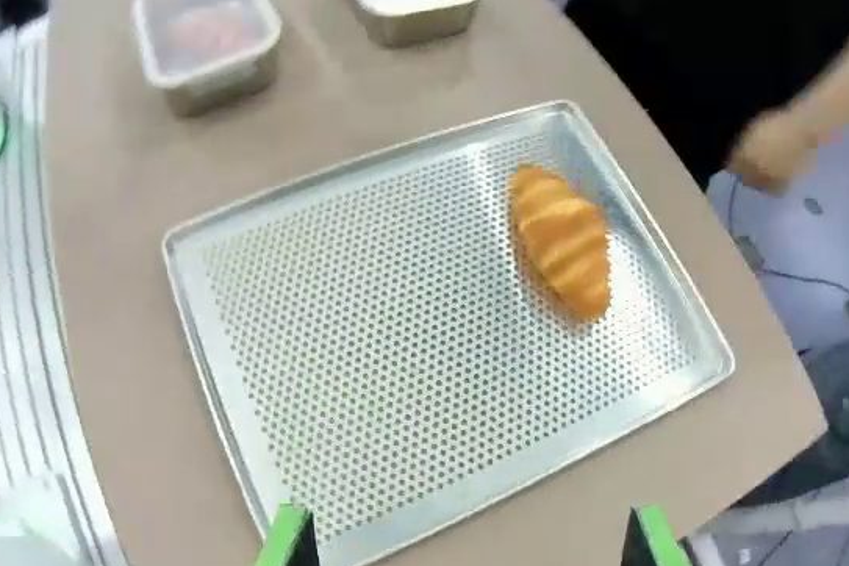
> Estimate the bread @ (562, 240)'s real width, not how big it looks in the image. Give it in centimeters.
About 7.1 cm, judging by the image.
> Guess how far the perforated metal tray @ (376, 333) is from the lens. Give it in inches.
Depth: 16.9 in.
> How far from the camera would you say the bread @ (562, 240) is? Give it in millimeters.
I'd estimate 427 mm.
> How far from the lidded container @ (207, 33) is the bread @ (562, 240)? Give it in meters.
That's roughly 0.413 m.
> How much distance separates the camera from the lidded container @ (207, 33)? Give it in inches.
18.2 in from the camera.
